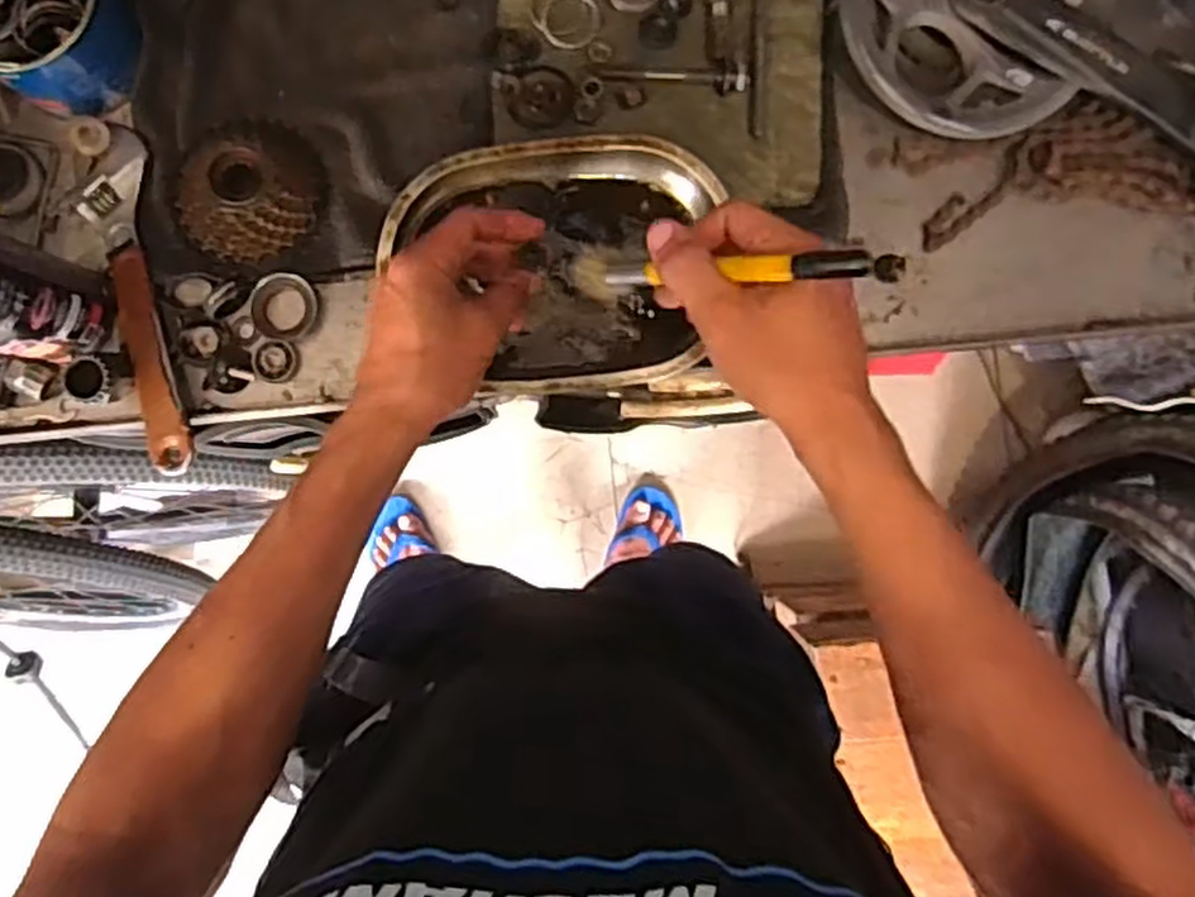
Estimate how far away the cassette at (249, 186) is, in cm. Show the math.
Edge pixels: (171, 195), (328, 195)
Real size ≈ 10.3 cm
Size in pixels = 328 - 171 = 157 px
Focal length ≈ 900 px
Distance = focal length · real size / size in pixels = 900 · 10.3 / 157 = 59.0 cm
